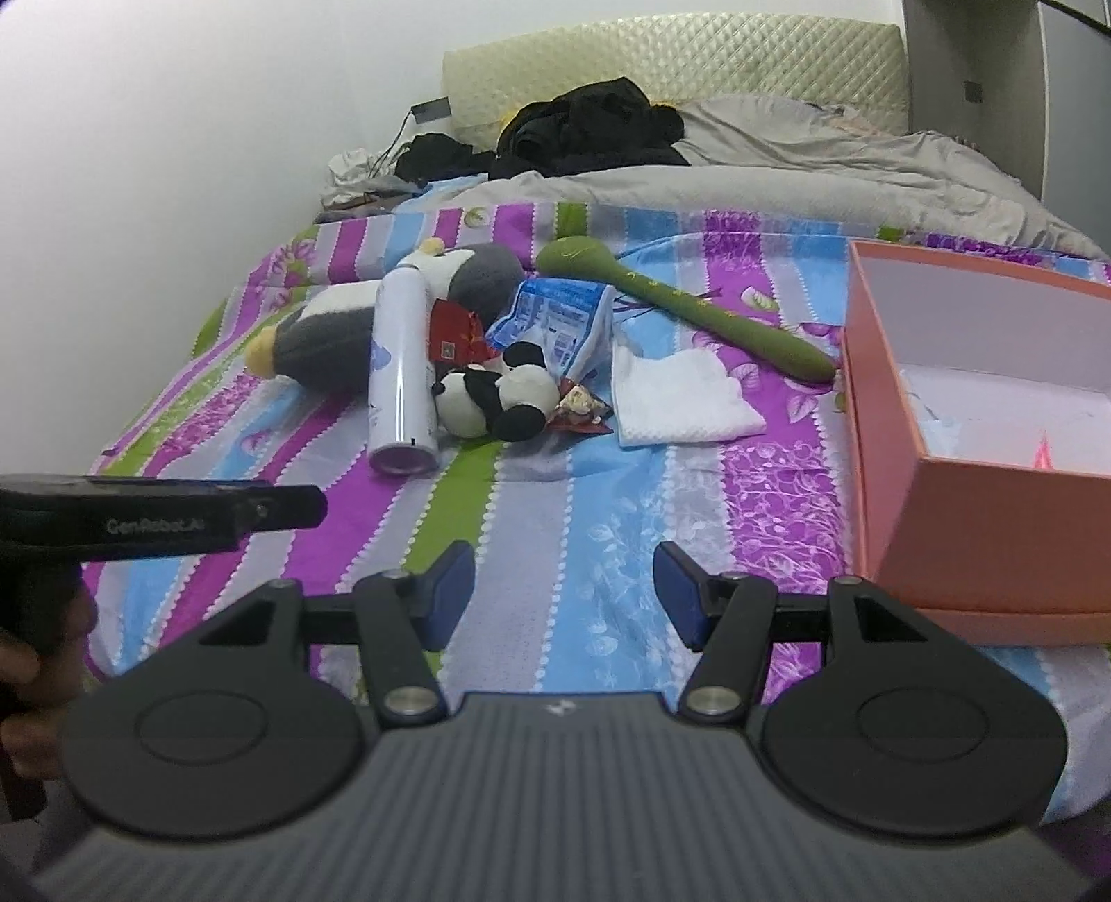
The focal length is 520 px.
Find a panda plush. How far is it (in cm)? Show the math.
Pixel: (507, 402)
Edges: (443, 426), (553, 376)
Apparent size = sqrt((553 - 443)^2 + (426 - 376)^2) = 121 px
True size ≈ 10.1 cm
Depth = focal length * true size / apparent size = 520 * 10.1 / 121 = 43.4 cm
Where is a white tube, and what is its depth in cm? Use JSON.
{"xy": [403, 415], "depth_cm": 39.7}
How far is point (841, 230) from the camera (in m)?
0.61
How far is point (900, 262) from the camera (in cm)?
36.6
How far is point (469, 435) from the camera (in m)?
0.43
